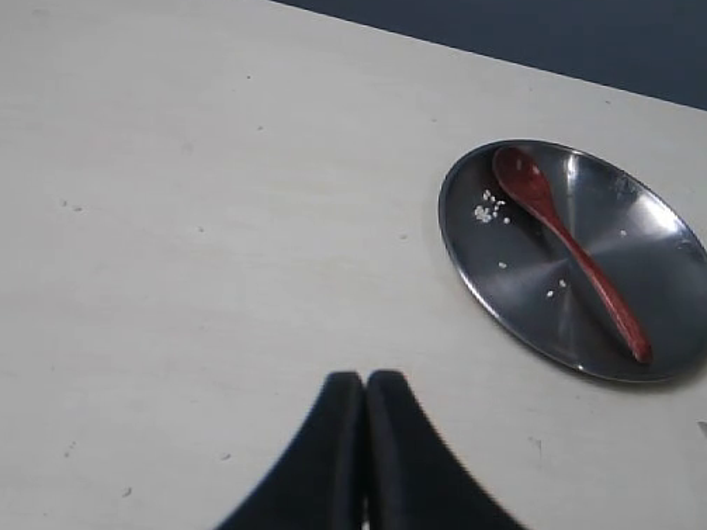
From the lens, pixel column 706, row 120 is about 626 mm away.
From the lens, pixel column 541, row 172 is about 490 mm away.
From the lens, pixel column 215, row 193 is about 415 mm away.
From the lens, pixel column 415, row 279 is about 416 mm away.
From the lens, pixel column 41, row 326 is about 334 mm away.
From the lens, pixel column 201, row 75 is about 477 mm away.
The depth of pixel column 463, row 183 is 464 mm.
